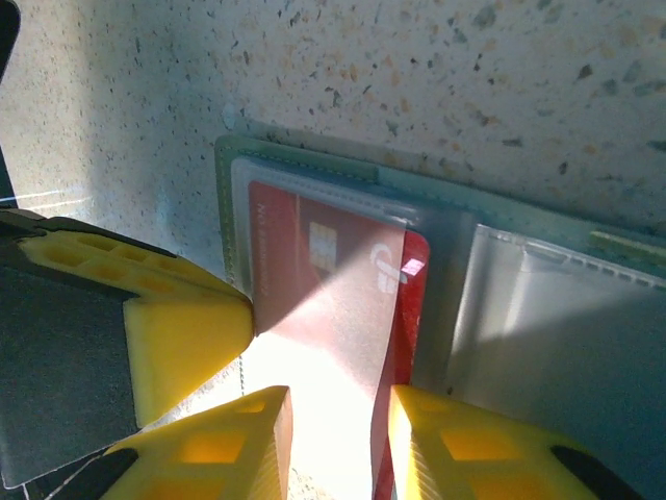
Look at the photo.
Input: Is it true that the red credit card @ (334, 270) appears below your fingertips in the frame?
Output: no
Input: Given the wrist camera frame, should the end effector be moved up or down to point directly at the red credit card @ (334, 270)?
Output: up
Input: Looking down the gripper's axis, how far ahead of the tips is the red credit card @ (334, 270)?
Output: 19 millimeters
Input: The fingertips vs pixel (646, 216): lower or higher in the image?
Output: lower
